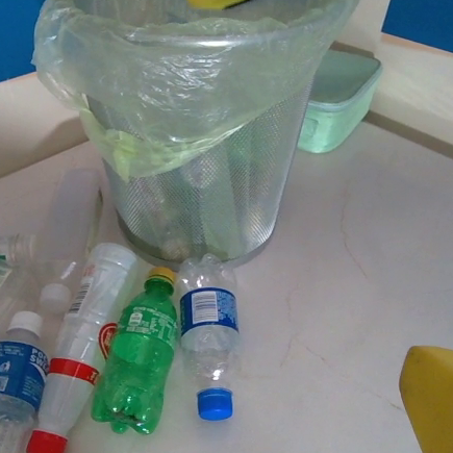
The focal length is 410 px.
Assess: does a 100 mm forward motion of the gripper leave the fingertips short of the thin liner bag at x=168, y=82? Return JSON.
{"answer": true}
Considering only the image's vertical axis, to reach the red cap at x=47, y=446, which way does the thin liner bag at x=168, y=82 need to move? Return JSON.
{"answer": "down"}
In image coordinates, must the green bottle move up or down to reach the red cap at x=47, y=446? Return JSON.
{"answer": "down"}
